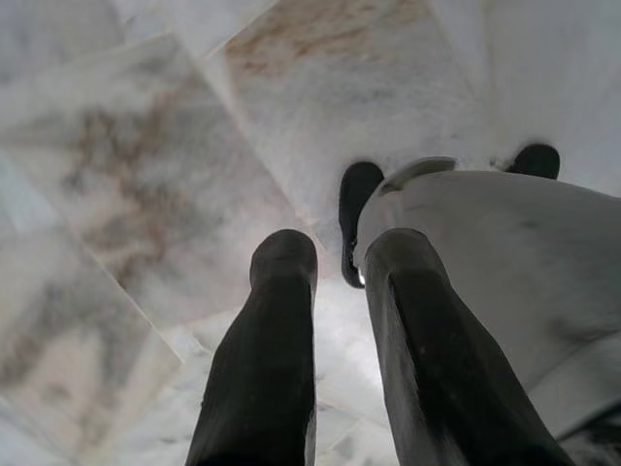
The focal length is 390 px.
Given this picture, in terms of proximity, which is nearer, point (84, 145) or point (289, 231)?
point (289, 231)

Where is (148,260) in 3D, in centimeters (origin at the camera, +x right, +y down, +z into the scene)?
(-26.0, 3.6, 61.1)

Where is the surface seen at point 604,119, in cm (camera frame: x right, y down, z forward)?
(41.7, -16.9, 55.0)

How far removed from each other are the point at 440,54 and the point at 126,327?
2.090 feet

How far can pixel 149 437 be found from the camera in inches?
26.97

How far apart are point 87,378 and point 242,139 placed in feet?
1.585

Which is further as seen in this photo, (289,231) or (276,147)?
(276,147)

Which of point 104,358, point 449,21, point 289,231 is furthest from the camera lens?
point 104,358

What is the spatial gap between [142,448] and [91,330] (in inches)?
9.40

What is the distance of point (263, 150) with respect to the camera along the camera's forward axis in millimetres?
570

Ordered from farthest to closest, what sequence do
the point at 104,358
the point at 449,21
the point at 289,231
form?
the point at 104,358, the point at 449,21, the point at 289,231

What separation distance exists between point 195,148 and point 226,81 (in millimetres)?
106

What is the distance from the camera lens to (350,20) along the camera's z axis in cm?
52.5

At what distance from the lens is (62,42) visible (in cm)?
53.6

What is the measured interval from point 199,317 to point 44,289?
254 millimetres

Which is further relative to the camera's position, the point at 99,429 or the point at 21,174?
the point at 99,429

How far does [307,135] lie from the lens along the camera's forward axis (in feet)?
1.846

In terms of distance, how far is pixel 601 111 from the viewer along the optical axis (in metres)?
0.547

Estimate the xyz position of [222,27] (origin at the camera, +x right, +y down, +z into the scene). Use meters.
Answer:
(-0.125, -0.291, 0.529)

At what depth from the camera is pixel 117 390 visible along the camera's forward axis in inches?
26.02

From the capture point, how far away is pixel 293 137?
1.850ft

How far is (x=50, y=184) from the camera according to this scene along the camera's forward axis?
0.582m

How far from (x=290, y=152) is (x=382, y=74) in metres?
0.170
